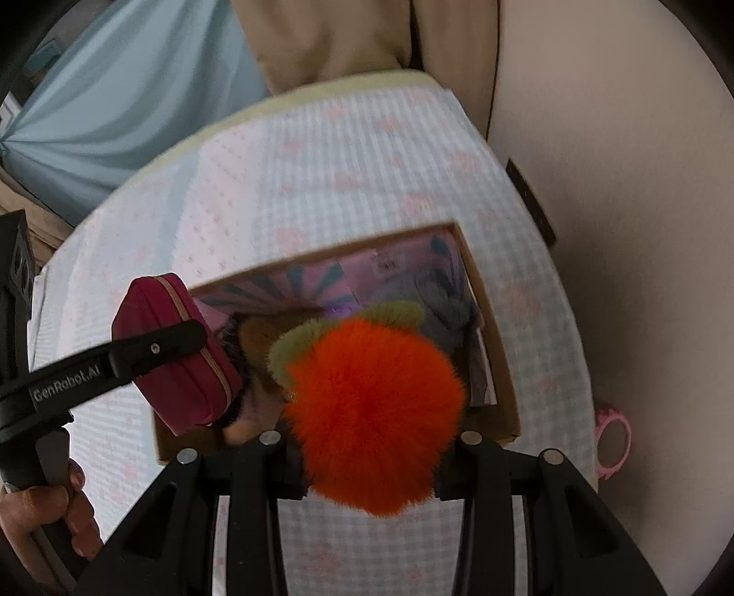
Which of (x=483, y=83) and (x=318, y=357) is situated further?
(x=483, y=83)

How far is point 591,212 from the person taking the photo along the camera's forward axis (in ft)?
1.132

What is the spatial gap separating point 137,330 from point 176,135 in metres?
1.023

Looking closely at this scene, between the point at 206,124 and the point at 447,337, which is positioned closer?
the point at 447,337

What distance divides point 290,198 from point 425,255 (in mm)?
239

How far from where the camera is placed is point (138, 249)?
42.9 centimetres

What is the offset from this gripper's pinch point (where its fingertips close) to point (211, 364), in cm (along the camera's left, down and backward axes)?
(9.3, -0.6, -1.6)

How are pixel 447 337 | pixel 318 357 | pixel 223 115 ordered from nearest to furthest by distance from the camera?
1. pixel 318 357
2. pixel 447 337
3. pixel 223 115

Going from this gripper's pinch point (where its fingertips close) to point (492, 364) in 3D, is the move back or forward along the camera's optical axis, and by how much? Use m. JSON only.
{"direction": "forward", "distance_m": 0.051}

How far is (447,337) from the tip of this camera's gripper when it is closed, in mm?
100

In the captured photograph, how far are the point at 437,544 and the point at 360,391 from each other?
10.01 inches

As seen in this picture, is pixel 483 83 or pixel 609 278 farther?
pixel 483 83

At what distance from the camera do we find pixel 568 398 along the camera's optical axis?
23.0 centimetres

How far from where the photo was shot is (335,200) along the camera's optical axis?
14.15 inches

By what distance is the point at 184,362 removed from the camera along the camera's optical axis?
0.440ft

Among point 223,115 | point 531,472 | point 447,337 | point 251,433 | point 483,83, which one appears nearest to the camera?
point 531,472

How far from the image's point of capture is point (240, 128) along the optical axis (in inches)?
18.58

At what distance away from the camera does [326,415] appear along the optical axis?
0.264 feet

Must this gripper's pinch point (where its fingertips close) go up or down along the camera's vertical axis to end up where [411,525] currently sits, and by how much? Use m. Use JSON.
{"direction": "down", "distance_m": 0.175}

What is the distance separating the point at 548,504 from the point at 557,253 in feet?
1.930

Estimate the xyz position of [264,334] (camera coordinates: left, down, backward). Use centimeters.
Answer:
(10.5, 2.2, -26.9)

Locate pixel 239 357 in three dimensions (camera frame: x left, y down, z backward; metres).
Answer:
(0.129, 0.046, -0.260)

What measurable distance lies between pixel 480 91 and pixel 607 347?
63.4 cm

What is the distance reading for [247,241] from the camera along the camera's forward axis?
0.366 metres

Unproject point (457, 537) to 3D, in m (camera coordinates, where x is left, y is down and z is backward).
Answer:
(-0.088, 0.225, -0.207)

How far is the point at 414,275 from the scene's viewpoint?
0.234 meters
